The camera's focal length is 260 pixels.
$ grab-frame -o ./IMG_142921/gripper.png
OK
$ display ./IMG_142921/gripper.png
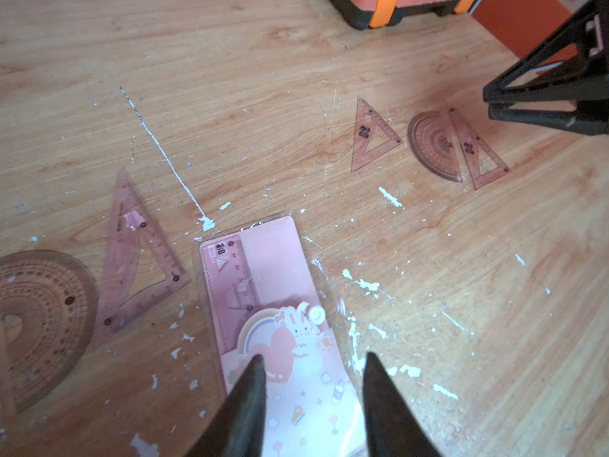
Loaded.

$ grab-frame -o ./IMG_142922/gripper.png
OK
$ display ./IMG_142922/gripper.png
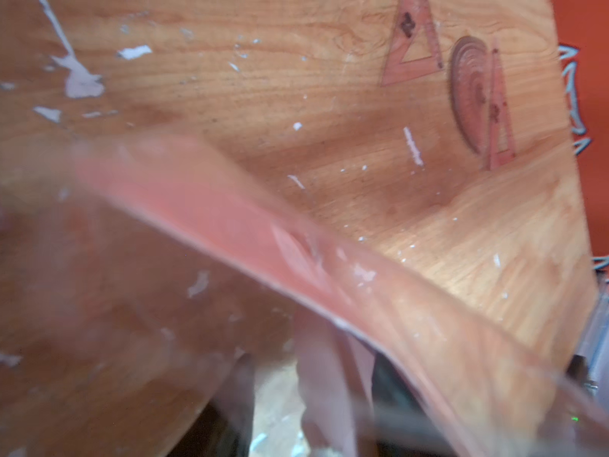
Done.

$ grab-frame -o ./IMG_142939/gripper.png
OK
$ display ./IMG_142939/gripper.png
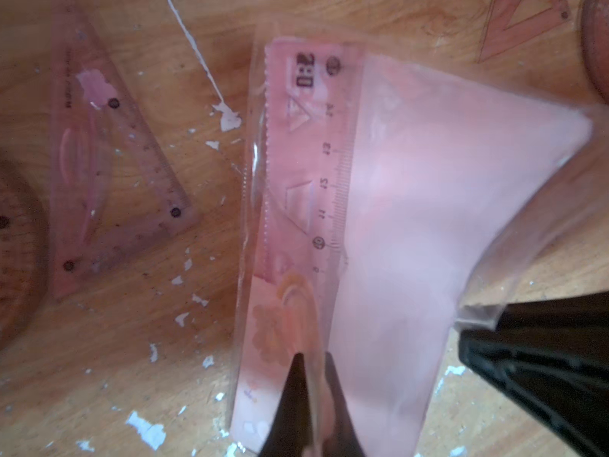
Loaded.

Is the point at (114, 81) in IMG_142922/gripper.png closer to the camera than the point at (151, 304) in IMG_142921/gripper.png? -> Yes.
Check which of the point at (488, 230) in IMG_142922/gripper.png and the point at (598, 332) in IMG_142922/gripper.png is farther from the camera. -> point at (598, 332) in IMG_142922/gripper.png
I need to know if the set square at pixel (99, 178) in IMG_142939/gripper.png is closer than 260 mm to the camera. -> Yes.
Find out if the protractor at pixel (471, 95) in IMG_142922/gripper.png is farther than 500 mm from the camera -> No.
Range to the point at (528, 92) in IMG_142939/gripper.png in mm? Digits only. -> 155
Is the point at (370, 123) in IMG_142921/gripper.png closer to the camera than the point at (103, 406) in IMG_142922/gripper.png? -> No.
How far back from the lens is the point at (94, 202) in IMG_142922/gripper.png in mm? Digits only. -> 88
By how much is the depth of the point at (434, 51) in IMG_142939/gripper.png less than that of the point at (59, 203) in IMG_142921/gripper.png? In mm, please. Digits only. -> 65
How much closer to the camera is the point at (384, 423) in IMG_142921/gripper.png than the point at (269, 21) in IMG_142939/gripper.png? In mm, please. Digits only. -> 58
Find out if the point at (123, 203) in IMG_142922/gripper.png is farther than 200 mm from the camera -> No.
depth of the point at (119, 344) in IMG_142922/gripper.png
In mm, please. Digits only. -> 90
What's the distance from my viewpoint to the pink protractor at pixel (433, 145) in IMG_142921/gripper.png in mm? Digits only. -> 297
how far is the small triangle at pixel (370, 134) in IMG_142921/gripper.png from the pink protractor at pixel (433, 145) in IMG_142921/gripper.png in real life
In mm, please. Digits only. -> 78
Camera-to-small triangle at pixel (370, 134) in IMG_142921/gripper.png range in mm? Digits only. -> 289
